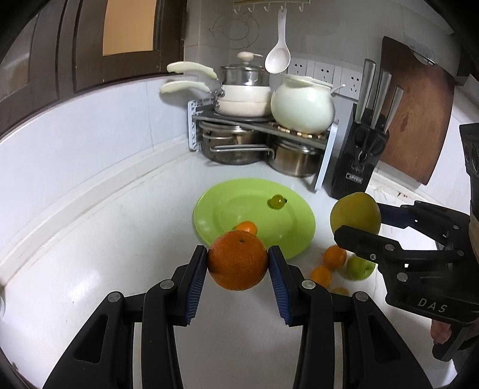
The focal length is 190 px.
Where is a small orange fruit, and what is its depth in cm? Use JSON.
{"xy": [321, 274], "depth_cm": 22.4}
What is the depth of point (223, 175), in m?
0.468
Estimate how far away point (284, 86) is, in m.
0.335
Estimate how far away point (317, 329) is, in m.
0.050
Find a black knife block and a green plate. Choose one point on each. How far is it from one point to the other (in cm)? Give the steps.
Black knife block: pixel (363, 147), depth ≈ 31.0 cm
Green plate: pixel (233, 201), depth ≈ 37.7 cm
Difference in the image plane ≈ 29.4 cm
Depth difference = 37.7 - 31.0 = 6.7 cm
Distance = √(difference in the image plane² + depth difference²) = √(29.4² + 6.7²) = 30.2 cm
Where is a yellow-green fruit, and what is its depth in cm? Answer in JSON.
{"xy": [358, 211], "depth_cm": 12.2}
